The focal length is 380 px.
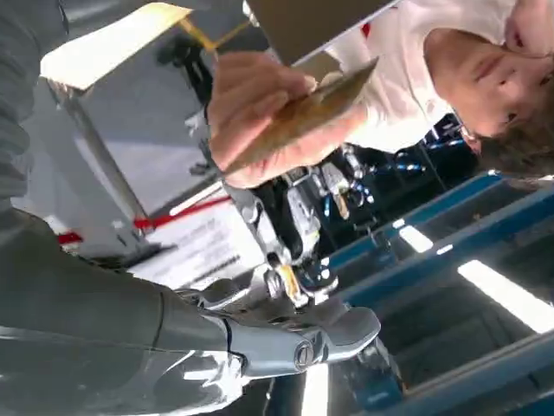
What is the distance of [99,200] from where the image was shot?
4.723 ft

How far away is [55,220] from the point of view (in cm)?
135.3

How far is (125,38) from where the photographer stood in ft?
1.82

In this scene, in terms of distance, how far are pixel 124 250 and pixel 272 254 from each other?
2.748 ft

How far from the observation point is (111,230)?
1.38 m

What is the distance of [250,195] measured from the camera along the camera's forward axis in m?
2.00

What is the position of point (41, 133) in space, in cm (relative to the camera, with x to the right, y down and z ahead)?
(-84.9, -27.1, 135.4)

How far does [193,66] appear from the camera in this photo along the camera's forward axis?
232.2 cm

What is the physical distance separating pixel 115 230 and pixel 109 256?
102mm

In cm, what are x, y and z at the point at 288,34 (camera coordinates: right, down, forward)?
(0.8, -12.5, 26.9)

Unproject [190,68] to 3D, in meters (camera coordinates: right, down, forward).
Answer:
(-0.532, -0.860, 2.322)

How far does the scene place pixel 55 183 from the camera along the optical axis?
1.33 m

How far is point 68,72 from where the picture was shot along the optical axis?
0.56 m

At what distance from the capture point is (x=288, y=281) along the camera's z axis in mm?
2235
